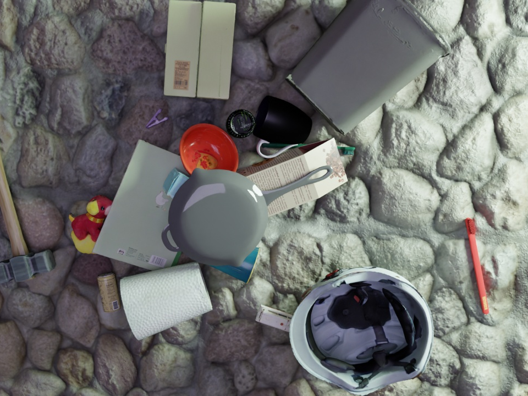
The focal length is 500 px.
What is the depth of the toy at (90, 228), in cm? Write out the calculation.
Edges: (102, 195), (79, 252)
True size ≈ 12.9 cm
Size in pixels = √((102 - 79)² + (252 - 195)²) = 61 px
Depth = focal length × true size / size in pixels = 500 × 12.9 / 61 = 105.7 cm
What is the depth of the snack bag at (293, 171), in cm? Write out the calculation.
Edges: (242, 175), (334, 138)
True size ≈ 19.7 cm
Size in pixels = √((334 - 242)² + (175 - 138)²) = 99 px
Depth = focal length × true size / size in pixels = 500 × 19.7 / 99 = 99.5 cm
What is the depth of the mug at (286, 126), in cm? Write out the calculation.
Edges: (270, 95), (270, 158)
True size ≈ 12.5 cm
Size in pixels = 158 - 95 = 63 px
Depth = focal length × true size / size in pixels = 500 × 12.5 / 63 = 99.2 cm
